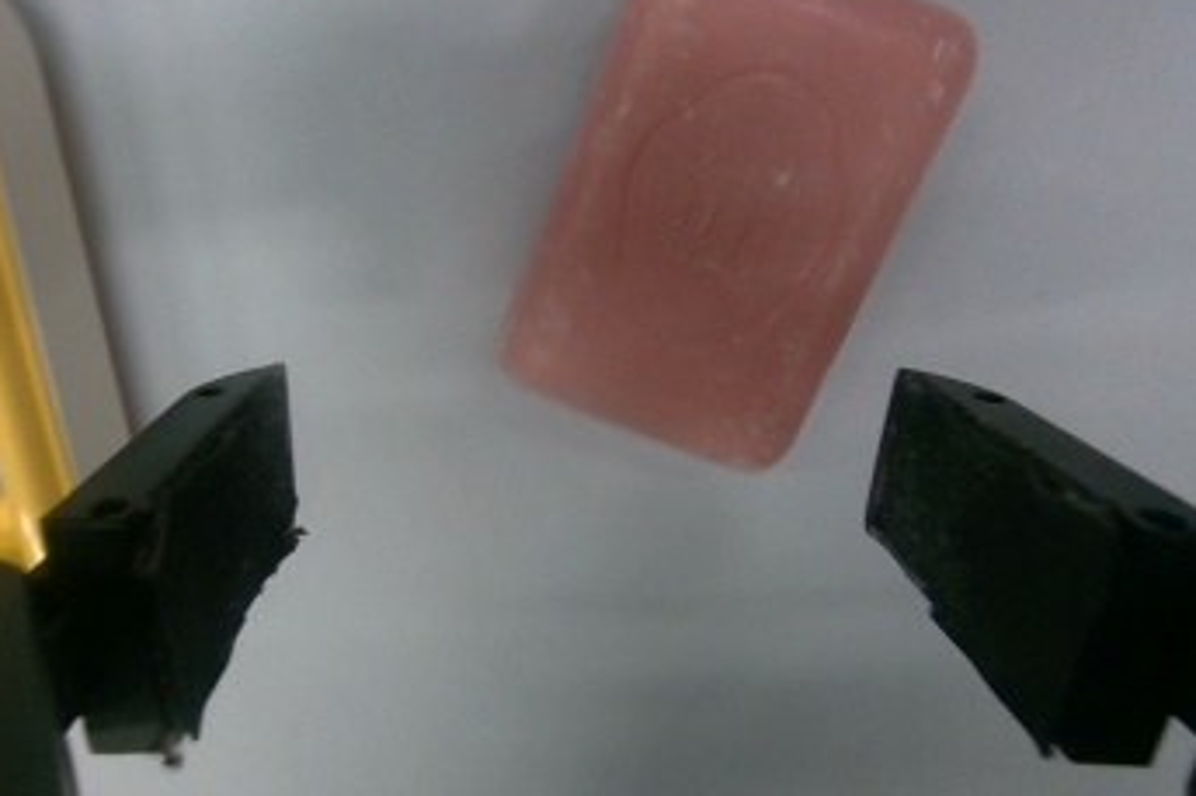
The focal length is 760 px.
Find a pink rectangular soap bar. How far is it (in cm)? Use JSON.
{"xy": [742, 206], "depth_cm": 11.5}
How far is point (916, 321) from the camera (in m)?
0.14
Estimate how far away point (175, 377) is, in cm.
16.3
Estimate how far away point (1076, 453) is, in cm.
7.3
